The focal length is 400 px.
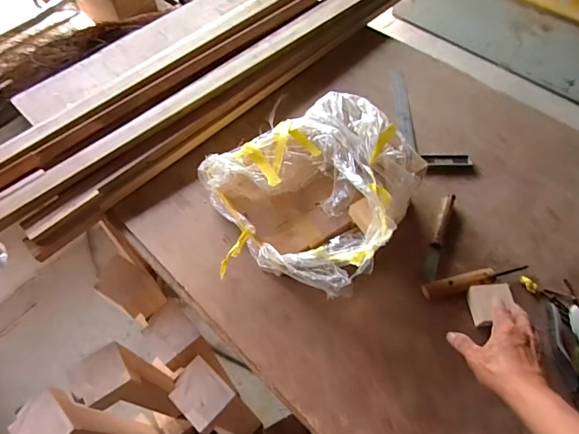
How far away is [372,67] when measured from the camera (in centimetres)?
95.6

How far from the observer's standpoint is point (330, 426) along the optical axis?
0.577 m

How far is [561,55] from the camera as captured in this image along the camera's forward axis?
1.550 m

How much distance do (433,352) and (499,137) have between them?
449mm

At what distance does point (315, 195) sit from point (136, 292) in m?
0.413

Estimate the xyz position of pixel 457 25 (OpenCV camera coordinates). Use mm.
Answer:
(711, -814, 1737)

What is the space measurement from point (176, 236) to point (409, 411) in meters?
0.485

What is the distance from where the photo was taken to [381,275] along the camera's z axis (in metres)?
0.683

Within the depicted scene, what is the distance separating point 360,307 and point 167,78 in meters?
0.637

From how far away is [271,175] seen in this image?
703 mm

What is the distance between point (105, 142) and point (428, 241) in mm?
645

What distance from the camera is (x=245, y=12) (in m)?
1.014

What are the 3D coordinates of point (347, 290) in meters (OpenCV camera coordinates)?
(0.097, 0.125, 0.675)

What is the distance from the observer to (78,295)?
4.581ft

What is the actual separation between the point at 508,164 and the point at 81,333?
1366 millimetres

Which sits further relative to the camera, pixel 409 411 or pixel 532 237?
pixel 532 237

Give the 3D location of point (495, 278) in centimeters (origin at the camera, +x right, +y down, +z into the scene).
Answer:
(33.3, 10.1, 65.7)

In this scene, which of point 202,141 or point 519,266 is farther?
point 202,141

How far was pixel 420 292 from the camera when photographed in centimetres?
67.1

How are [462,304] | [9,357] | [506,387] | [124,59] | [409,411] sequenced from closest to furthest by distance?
[506,387], [409,411], [462,304], [124,59], [9,357]

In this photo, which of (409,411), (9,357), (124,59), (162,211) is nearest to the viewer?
(409,411)

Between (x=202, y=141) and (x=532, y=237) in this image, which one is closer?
(x=532, y=237)

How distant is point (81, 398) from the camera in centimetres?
68.9
